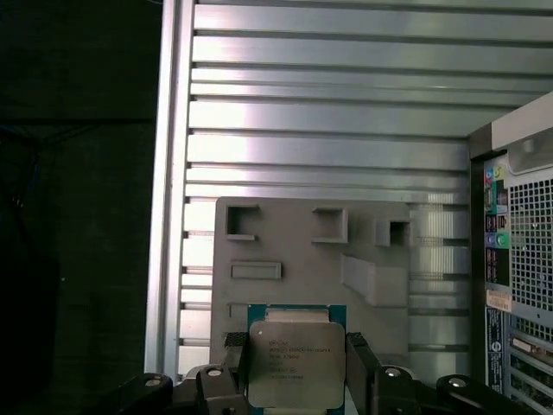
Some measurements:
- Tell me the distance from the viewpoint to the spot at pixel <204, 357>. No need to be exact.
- 380 mm
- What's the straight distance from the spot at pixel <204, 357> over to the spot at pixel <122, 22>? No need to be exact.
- 1346 mm
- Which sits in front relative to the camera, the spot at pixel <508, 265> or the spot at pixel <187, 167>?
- The spot at pixel <508, 265>
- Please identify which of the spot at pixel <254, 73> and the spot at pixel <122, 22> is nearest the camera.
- The spot at pixel <254, 73>
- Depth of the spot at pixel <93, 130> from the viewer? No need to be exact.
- 1245 mm
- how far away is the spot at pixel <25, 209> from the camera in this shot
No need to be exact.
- 1223 mm
